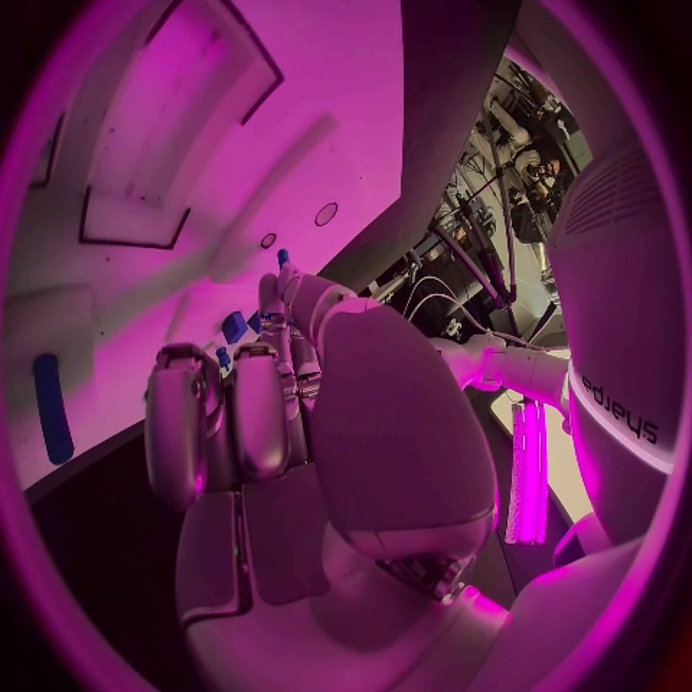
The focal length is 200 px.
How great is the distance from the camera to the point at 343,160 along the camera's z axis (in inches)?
4.38

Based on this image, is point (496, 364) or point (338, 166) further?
point (496, 364)

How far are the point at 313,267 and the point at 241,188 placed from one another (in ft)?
0.490

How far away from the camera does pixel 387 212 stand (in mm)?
241

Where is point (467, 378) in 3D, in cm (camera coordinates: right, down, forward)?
(29.1, 6.1, 38.6)

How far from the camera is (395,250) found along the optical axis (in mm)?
472

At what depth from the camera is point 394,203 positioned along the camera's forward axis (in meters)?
0.232

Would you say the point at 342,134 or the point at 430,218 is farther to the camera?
the point at 430,218

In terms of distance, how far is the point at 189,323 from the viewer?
0.129m

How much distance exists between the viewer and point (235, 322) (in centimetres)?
16.6

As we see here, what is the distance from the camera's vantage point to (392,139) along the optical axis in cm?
11.7

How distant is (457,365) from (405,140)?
35.5 centimetres

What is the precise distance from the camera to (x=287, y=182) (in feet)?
0.314

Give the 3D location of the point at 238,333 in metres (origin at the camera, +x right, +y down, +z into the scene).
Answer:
(-0.096, -0.009, 0.168)

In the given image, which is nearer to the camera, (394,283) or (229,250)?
(229,250)

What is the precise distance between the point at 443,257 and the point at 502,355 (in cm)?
107.4

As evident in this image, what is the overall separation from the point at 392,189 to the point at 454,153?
121 mm
